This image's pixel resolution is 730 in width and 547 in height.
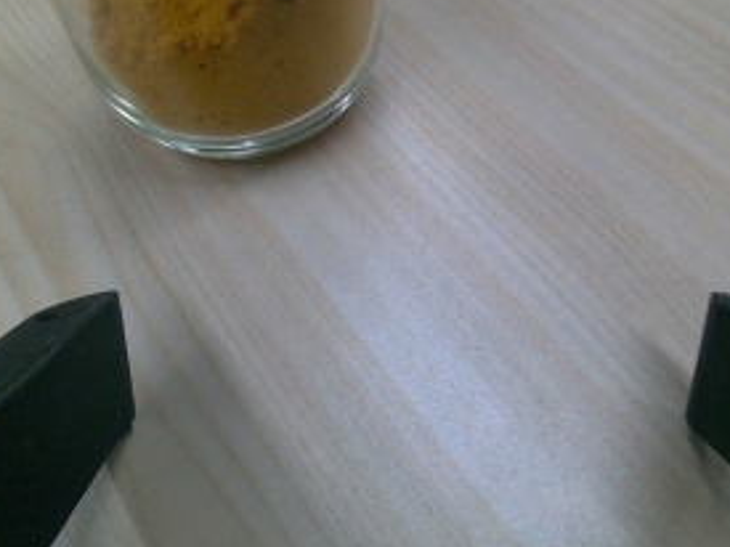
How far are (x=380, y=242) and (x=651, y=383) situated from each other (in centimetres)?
6.9

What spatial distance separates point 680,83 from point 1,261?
187 millimetres

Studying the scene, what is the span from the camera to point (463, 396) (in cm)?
12.5

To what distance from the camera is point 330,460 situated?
0.119 metres

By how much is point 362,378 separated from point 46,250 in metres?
0.085

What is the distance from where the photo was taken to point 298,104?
14.4cm

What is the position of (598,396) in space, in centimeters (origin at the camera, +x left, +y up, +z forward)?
(-5.0, -2.7, 12.5)

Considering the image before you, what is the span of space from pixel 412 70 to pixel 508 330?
0.268 ft

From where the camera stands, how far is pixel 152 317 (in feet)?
0.439

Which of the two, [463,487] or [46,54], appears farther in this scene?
[46,54]

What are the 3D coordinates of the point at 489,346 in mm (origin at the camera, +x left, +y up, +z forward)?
(-28, -16, 130)

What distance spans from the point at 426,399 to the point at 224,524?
4.8 cm

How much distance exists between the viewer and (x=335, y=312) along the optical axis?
13.4cm

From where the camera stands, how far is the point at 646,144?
0.153m

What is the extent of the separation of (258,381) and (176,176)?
0.061m

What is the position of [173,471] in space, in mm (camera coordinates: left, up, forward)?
(39, -40, 115)

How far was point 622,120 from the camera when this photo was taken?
0.157 meters

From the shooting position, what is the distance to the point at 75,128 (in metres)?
0.159

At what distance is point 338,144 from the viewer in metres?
0.155

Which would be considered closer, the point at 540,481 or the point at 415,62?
the point at 540,481
